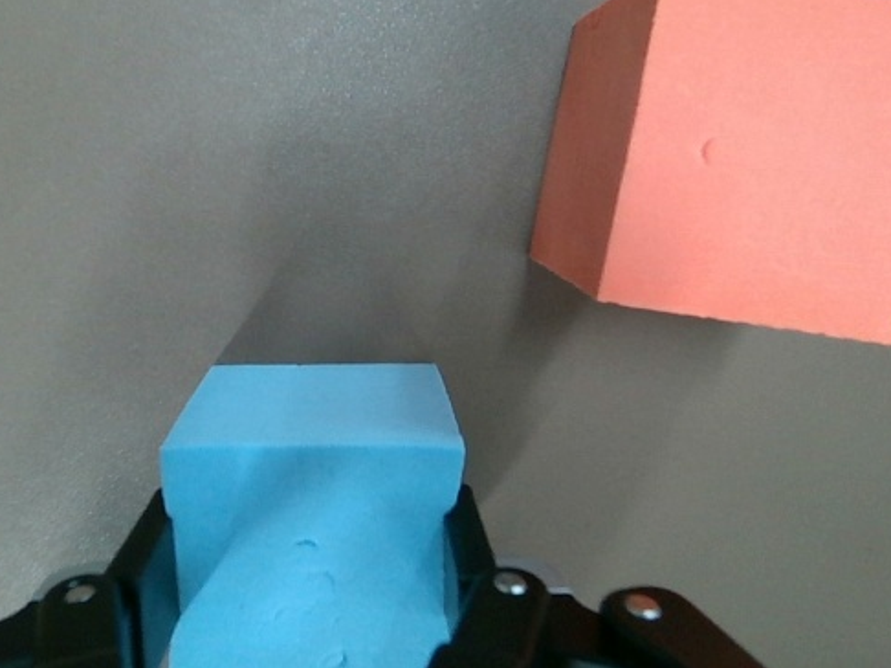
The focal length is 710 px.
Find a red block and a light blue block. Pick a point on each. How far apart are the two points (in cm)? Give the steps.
Red block: at (745, 156), depth ≈ 12.8 cm
Light blue block: at (312, 478), depth ≈ 14.1 cm
Gap across the image ≈ 10.1 cm
Depth gap = 14.1 - 12.8 = 1.3 cm
Straight-line distance = sqrt(gap across the image^2 + depth gap^2) = sqrt(10.1^2 + 1.3^2) = 10.2 cm
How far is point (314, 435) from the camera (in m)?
0.144
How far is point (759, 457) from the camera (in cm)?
19.7
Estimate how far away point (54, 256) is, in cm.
18.8
